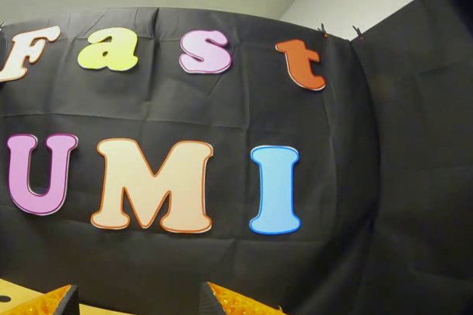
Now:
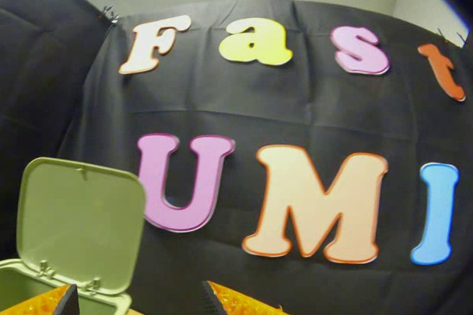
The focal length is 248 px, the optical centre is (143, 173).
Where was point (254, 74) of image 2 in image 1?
[102, 79]
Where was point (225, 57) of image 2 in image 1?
[81, 65]
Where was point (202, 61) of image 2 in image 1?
[62, 69]
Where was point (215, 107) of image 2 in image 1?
[66, 110]
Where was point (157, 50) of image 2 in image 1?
[28, 59]
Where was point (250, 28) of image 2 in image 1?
[108, 37]
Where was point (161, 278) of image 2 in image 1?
[32, 253]
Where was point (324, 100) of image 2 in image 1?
[160, 99]
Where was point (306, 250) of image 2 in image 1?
[144, 223]
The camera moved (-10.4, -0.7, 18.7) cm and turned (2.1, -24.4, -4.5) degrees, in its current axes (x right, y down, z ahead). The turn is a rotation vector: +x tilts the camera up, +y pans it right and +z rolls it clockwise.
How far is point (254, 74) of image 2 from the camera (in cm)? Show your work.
In image 1: (102, 79)
Lens distortion: too large to triangulate
Depth ≈ 67.6 cm
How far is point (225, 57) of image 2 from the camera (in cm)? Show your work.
In image 1: (81, 65)
Lens distortion: too large to triangulate
Depth ≈ 74.5 cm
